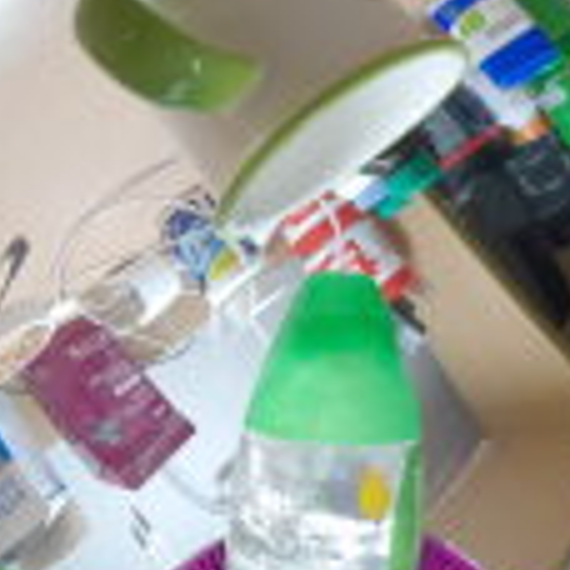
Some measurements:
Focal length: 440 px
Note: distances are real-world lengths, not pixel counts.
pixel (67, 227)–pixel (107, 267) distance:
4.3 inches
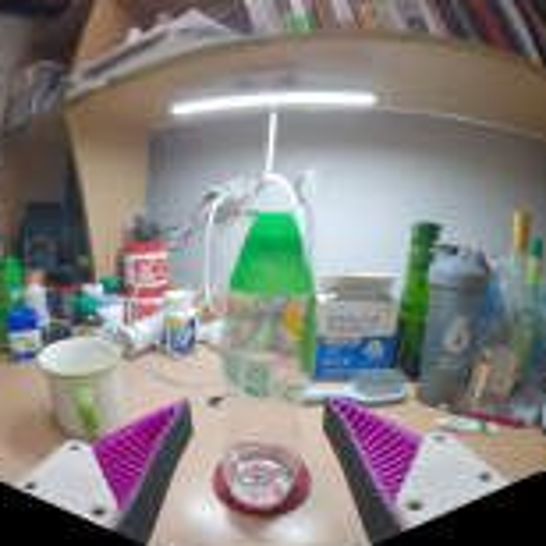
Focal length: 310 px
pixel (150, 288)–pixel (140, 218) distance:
5.8 inches
